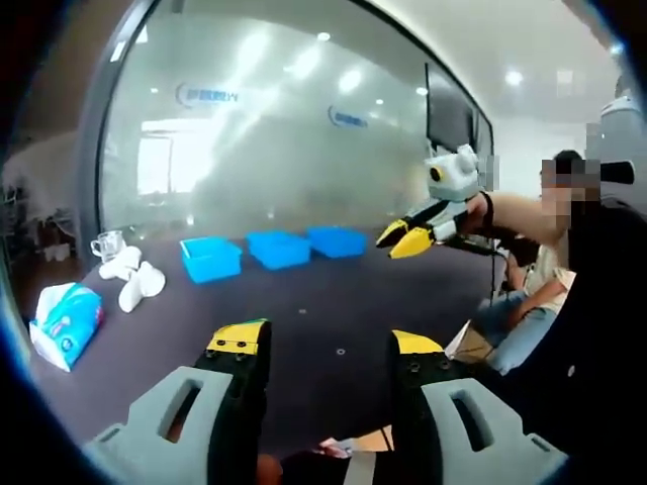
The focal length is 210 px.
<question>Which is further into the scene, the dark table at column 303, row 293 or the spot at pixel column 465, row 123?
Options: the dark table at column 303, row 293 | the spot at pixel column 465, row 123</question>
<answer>the spot at pixel column 465, row 123</answer>
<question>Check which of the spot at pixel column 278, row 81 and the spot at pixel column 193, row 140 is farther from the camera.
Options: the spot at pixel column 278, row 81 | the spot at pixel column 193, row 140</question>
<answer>the spot at pixel column 278, row 81</answer>
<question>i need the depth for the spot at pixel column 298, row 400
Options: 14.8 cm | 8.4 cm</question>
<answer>14.8 cm</answer>
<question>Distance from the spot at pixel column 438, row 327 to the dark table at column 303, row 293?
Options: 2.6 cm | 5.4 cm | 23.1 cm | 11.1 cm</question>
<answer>23.1 cm</answer>
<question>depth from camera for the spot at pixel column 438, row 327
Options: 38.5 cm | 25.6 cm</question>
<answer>25.6 cm</answer>
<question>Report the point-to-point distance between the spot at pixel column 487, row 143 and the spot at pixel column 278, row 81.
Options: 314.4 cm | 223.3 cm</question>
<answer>314.4 cm</answer>
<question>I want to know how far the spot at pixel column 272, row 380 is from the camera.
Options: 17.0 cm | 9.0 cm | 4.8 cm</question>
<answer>17.0 cm</answer>
